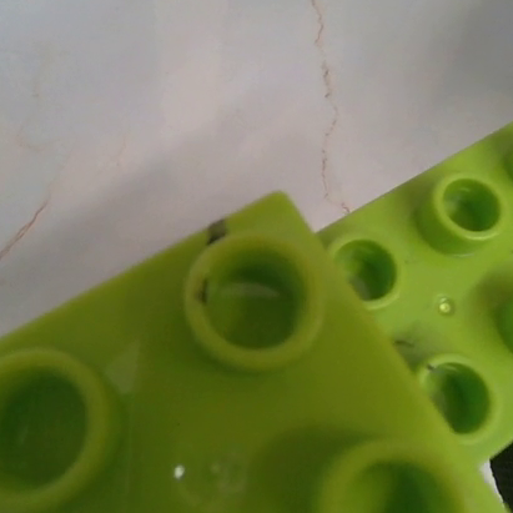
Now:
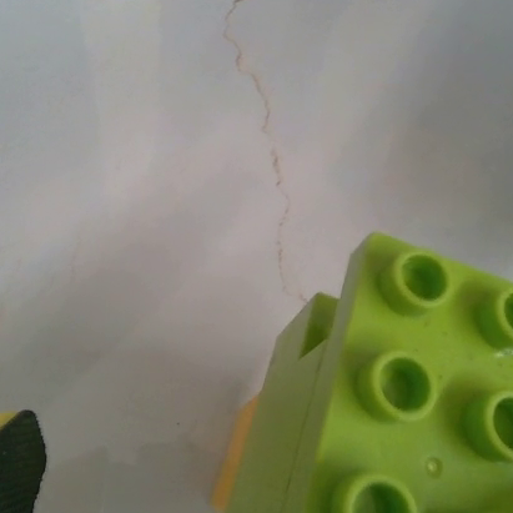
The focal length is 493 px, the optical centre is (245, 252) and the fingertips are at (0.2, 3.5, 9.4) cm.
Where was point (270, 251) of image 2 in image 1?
[314, 159]
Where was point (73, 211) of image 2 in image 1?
[123, 112]
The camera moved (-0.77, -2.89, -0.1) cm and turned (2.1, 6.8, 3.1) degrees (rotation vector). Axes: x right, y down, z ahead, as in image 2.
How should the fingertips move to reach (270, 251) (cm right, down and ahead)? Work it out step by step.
In image 1: (314, 159)
Lens distortion: small
Corrected for the turn = (314, 159) rotated by (-2.1, -6.8, -3.1) degrees = (250, 176)
Disparity in y = 176 - 251 = -75 px
Pixels from centre = 176 - 252 = -76 px
Depth = (focal length · move down - pixels from centre · move ahead) / disparity = (493 · (-2.89) - (-76) · (-0.1)) / (-75) = (-1424.77 - 7.6) / (-75) = -1432.37 / (-75) = 19.1 cm
Right of the camera = (x - centre x) · depth / focal length = (270 - 245) · 19.1 / 493 = 1.0 cm
Down from the camera = (y - centre y) · depth / focal length = (251 - 252) · 19.1 / 493 = 0.0 cm
From the fingertips = (right, down, depth) - fingertips = (1.0, 0.0, 19.1) - (0.2, 3.5, 9.4) = (0.8, -3.5, 9.7) cm
Between the fingers? no
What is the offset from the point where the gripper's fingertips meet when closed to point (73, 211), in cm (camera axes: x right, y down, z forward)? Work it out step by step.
In image 1: (123, 112)
Lens distortion: small
Corrected for the turn = (123, 112) rotated by (-2.1, -6.8, -3.1) degrees = (53, 135)
Disparity in y = 135 - 211 = -76 px
Pixels from centre = 135 - 252 = -117 px
Depth = (focal length · move down - pixels from centre · move ahead) / disparity = (493 · (-2.89) - (-117) · (-0.1)) / (-76) = (-1424.77 - 11.7) / (-76) = -1436.47 / (-76) = 18.9 cm
Right of the camera = (x - centre x) · depth / focal length = (73 - 245) · 18.9 / 493 = -6.6 cm
Down from the camera = (y - centre y) · depth / focal length = (211 - 252) · 18.9 / 493 = -1.6 cm
From the fingertips = (right, down, depth) - fingertips = (-6.6, -1.6, 18.9) - (0.2, 3.5, 9.4) = (-6.8, -5.1, 9.5) cm
Between the fingers? no
